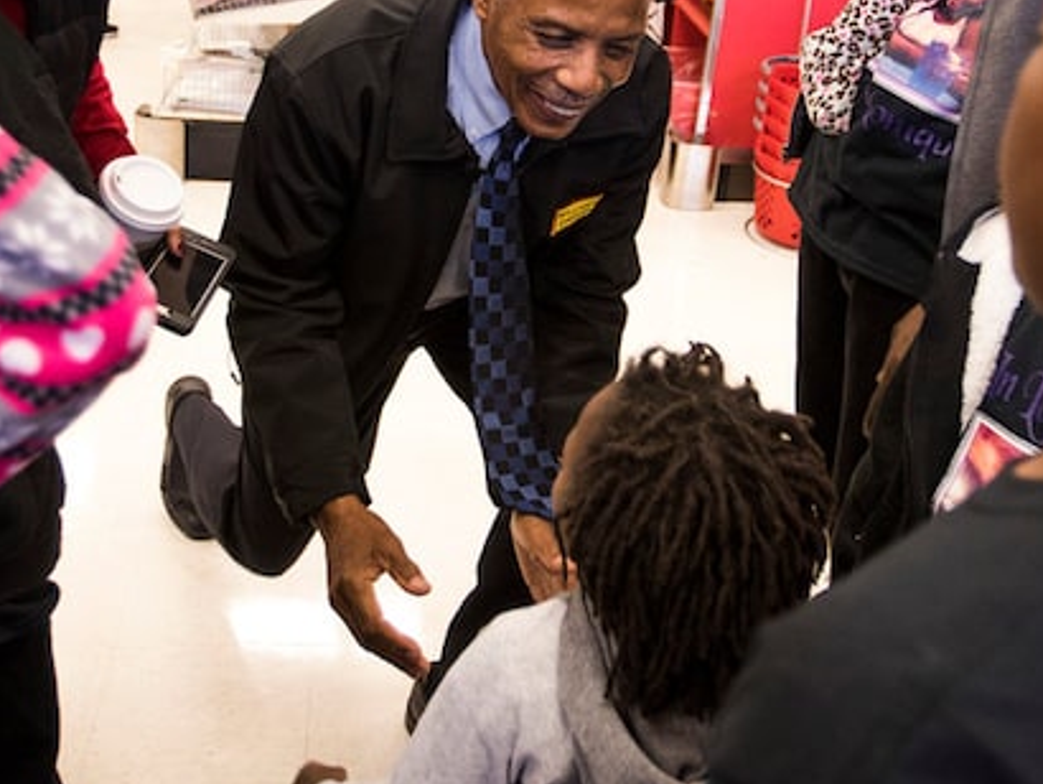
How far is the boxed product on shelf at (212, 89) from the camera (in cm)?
487.9
